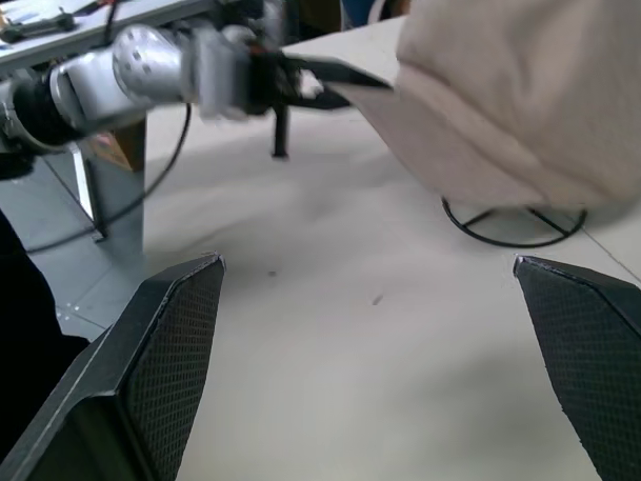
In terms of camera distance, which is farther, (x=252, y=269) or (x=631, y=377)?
(x=252, y=269)

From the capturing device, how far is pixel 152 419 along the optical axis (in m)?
0.062

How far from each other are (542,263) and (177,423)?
8.3 centimetres

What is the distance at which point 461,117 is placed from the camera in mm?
274

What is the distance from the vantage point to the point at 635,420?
6.6cm

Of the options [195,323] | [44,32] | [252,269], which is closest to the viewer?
[195,323]

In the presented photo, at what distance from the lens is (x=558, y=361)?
0.087m

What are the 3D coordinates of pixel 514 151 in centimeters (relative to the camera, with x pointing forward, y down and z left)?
(27.2, -5.9, -12.6)

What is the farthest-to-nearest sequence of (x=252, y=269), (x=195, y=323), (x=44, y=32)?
(x=44, y=32)
(x=252, y=269)
(x=195, y=323)

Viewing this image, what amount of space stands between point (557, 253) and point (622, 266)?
0.044 meters

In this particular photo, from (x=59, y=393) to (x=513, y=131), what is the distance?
0.921 feet

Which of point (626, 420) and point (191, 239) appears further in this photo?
point (191, 239)

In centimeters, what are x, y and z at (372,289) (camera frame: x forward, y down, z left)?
(33.5, 4.0, -4.1)

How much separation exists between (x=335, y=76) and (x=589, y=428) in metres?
0.277

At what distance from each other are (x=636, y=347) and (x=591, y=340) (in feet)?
0.037

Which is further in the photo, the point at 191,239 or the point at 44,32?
the point at 44,32

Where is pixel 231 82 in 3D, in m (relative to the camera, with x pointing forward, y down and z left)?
(0.284, -0.109, 0.062)

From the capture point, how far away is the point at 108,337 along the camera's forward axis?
0.209 feet

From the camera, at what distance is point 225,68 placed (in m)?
0.280

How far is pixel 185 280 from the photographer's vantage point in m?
0.077

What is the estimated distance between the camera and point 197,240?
40.3cm

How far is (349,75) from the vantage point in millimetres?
301

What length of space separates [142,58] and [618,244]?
0.395m
